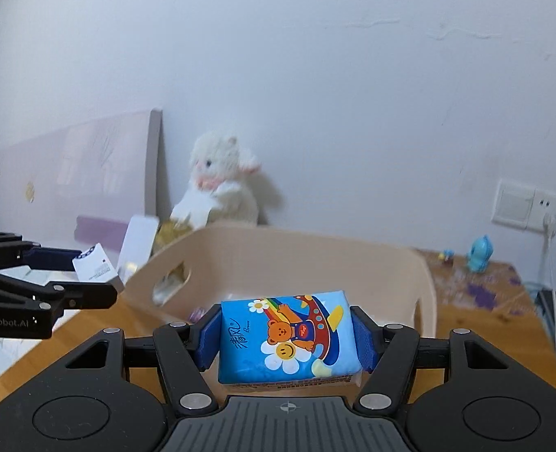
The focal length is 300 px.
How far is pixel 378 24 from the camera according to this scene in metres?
0.47

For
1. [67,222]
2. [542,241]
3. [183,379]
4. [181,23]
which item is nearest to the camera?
[183,379]

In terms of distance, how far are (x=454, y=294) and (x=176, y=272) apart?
47.5 cm

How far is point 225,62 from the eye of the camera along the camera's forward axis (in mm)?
603

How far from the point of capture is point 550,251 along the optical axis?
1.537ft

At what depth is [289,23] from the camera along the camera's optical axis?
52.6cm

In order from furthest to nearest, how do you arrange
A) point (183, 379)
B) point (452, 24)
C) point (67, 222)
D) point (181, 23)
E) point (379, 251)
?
point (67, 222), point (181, 23), point (452, 24), point (379, 251), point (183, 379)

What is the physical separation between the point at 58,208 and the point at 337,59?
3.233ft

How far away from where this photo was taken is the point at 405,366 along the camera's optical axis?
0.224 feet

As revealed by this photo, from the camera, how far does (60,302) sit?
0.462 ft

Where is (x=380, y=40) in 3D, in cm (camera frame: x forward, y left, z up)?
(47.9, -19.0, 35.5)

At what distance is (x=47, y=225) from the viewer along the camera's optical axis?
3.050ft

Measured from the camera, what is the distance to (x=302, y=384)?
0.361 feet

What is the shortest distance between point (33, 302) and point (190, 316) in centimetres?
27.6

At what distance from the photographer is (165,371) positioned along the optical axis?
0.07 metres

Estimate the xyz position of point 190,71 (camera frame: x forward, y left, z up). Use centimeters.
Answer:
(64.0, 21.0, 37.0)

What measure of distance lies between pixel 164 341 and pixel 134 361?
0.050ft

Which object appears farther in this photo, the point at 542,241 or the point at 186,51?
the point at 186,51

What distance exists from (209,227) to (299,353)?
322mm

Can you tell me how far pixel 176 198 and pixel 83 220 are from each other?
13.60 inches

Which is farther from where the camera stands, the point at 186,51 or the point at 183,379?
the point at 186,51

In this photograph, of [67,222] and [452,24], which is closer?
[452,24]

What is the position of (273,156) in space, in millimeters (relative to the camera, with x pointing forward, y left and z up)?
(647, 10, 151)
